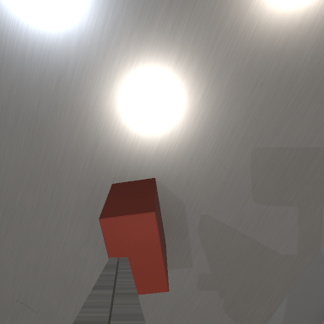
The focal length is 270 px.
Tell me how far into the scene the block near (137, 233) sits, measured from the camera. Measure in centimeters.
16 cm

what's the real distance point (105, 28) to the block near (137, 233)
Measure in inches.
5 in

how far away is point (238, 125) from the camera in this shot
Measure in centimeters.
20 cm

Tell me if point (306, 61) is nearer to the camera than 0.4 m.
yes

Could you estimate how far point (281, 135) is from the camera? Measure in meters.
0.20 m

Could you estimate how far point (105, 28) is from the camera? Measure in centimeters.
18 cm

